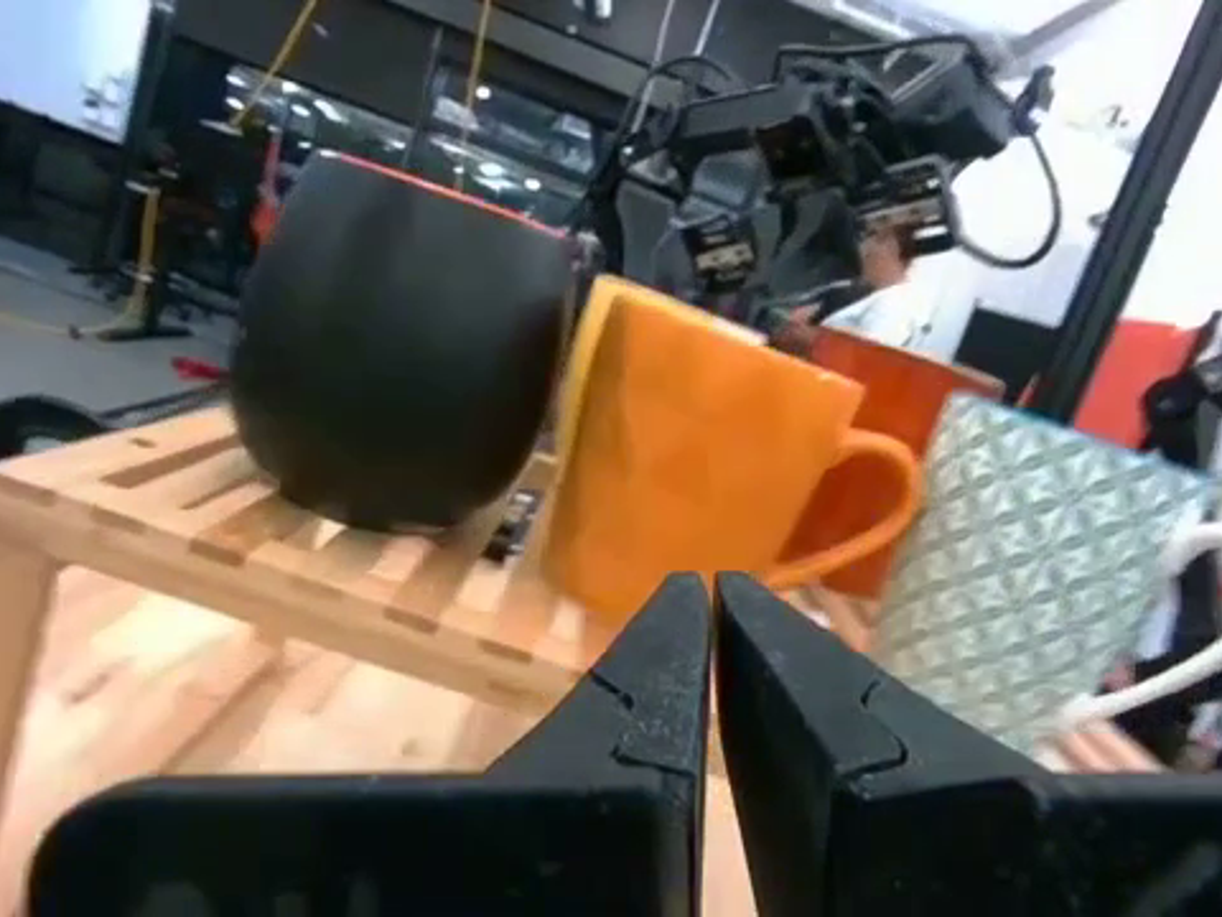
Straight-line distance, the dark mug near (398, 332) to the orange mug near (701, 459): 96 mm.
